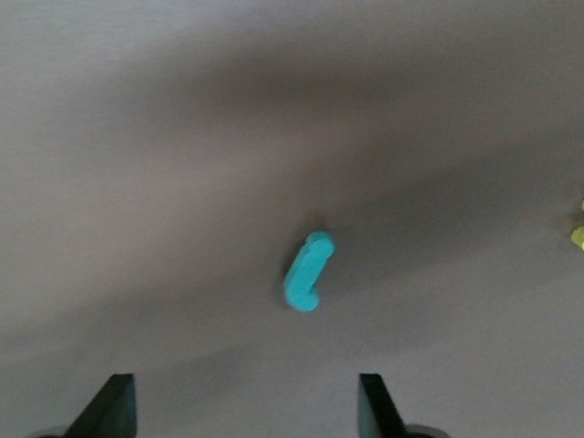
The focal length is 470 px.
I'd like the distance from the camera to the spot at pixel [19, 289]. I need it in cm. about 18.2 cm
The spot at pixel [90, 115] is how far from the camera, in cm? about 15.9 cm
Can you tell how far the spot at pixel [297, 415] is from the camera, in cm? about 22.3 cm
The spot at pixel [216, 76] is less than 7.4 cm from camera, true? nope
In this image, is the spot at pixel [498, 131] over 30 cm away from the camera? nope
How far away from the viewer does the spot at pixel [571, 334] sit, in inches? about 8.6 in
